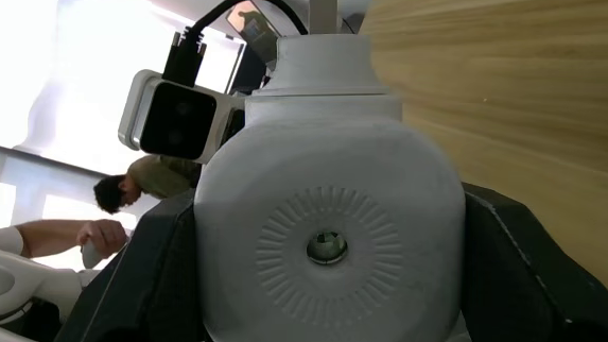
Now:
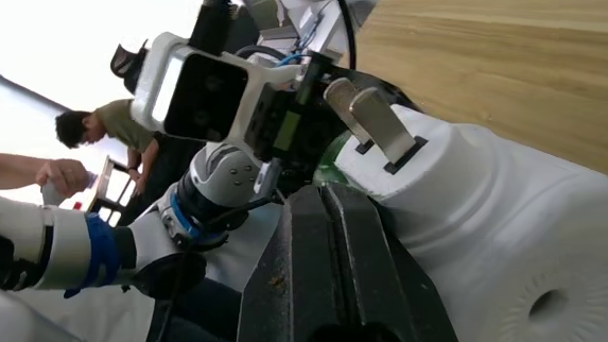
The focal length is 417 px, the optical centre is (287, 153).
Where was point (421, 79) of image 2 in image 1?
[420, 76]
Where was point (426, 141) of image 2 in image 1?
moved
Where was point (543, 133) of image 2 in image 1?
[543, 103]
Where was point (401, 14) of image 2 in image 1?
[390, 18]
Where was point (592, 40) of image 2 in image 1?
[571, 2]
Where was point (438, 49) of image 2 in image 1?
[430, 44]
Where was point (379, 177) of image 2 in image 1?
moved
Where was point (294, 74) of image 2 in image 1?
moved
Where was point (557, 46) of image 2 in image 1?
[539, 15]
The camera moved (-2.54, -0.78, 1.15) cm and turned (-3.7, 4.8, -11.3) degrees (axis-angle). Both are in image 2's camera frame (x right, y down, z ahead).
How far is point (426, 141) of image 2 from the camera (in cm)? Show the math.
Same point in image 1: it moved, so can't triangulate
Estimated depth ≈ 8.6 cm
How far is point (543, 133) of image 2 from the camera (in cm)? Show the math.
Same point in image 1: (543, 103)
Lens distortion: small
Corrected for the turn = (543, 103) rotated by (3.7, -4.8, 11.3) degrees = (506, 125)
Disparity in x = 506 − 543 = -37 px
Pixels from centre = 506 − 287 = 219 px
Depth = (focal length × move right − pixels from centre × move ahead) / disparity = (417 × (-2.54) − 219 × 1.15) / (-37) = (-1059.18 − 251.85) / (-37) = -1311.03 / (-37) = 35.4 cm
